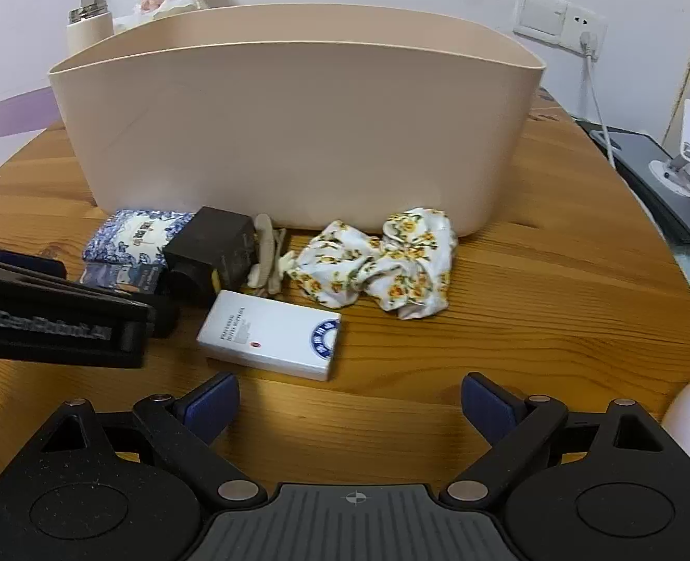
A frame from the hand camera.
viewer distance to the floral cloth at (384,265) (mm): 179
the white card box at (272,336) distance from lens (mm): 162
depth difference (the phone stand at (670,172) farther than the black box at (212,247)) (mm): 269
direct distance the white card box at (272,336)–the beige hair clip at (267,263) (mm): 48
est. distance the spot at pixel (343,53) to the phone stand at (670,172) (mm): 609
the beige plastic bin at (296,130) distance from the black box at (212,247) (mm): 67
the beige plastic bin at (296,130) distance to camera (mm): 172
